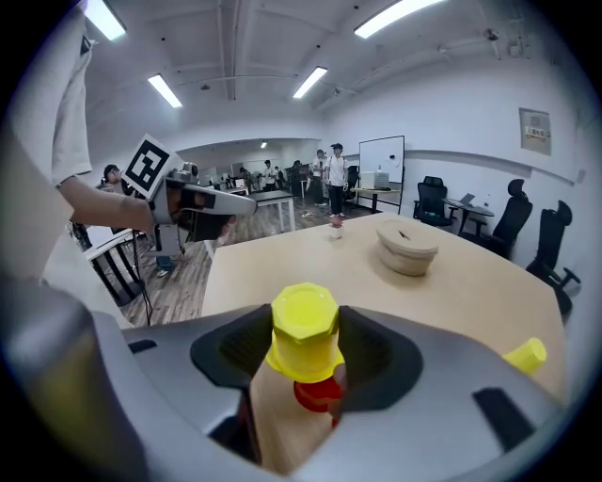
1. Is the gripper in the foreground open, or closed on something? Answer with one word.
Closed
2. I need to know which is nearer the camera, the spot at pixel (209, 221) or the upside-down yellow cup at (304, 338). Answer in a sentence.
The upside-down yellow cup at (304, 338) is closer to the camera.
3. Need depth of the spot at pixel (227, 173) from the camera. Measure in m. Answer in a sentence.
The depth is 4.31 meters.
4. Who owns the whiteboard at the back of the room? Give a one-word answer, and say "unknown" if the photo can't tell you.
Unknown
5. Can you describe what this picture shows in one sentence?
A gripper holds a yellow object over a light wooden table in a large white room, with a second gripper device at the left and people, chairs and a whiteboard in the background.
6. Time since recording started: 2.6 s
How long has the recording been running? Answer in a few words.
2.6 seconds
